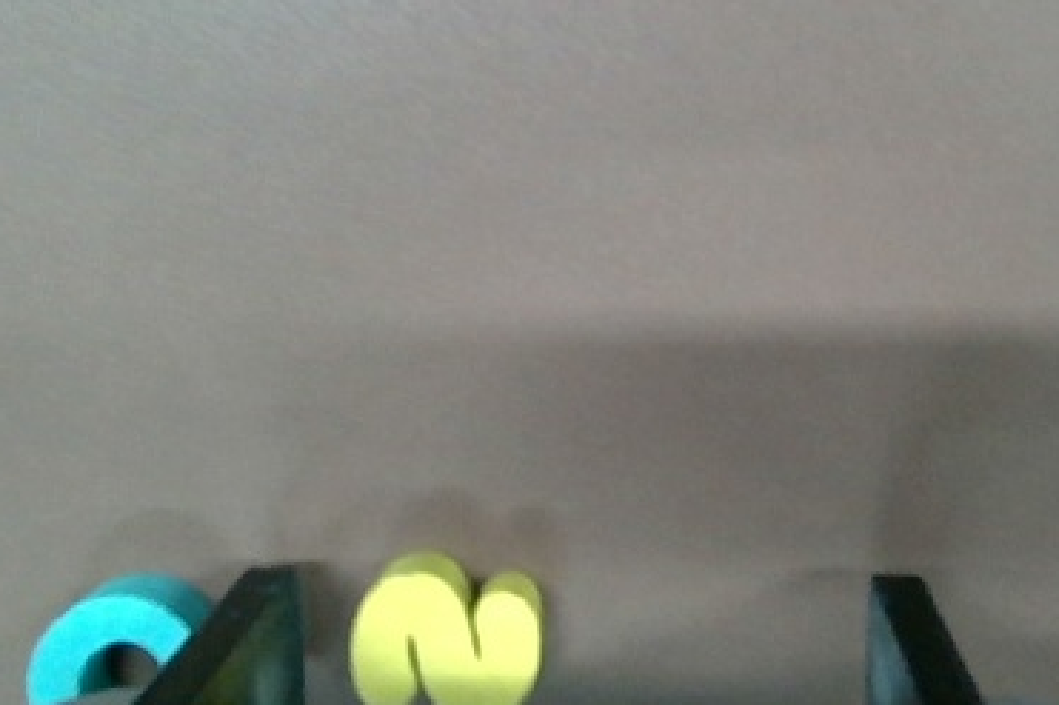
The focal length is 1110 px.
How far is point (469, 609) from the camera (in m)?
0.147
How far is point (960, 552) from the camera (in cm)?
15.4
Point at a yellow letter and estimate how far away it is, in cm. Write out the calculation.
Position in the image: (415, 632)
Edges: (352, 624), (541, 651)
Span in the image = √((541 - 352)² + (651 - 624)²) = 191 px
Real span ≈ 2.5 cm
Depth = focal length · real span / span in the image = 1110 · 2.5 / 191 = 14.5 cm
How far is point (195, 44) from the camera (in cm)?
14.6
